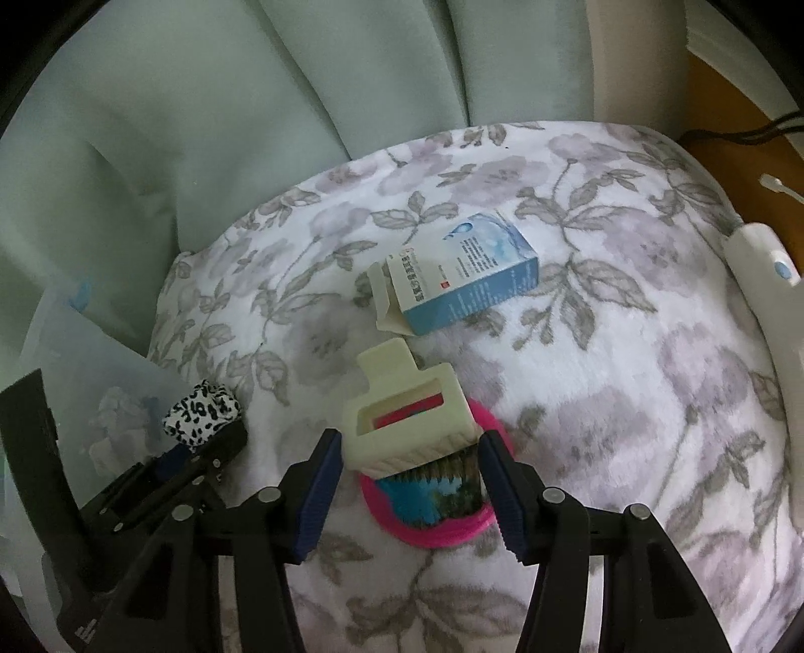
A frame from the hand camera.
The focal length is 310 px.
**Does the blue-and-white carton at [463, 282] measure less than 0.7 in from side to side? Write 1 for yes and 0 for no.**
0

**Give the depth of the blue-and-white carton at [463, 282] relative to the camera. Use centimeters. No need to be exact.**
13 cm

